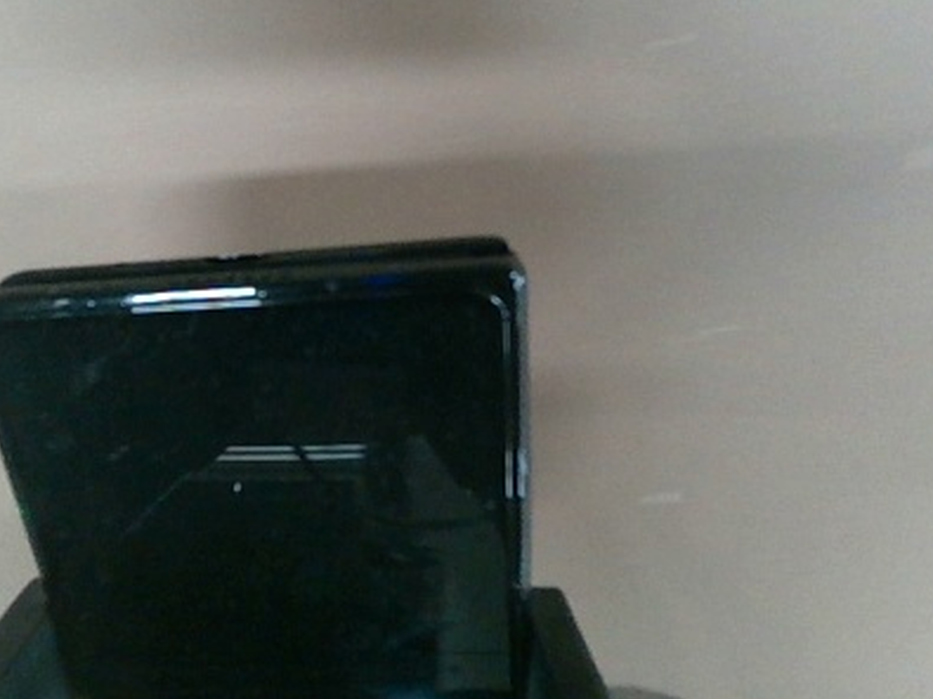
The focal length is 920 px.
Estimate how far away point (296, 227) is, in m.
0.19
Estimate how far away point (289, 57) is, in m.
0.18
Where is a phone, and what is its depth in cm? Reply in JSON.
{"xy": [268, 449], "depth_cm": 12.3}
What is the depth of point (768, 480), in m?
0.21
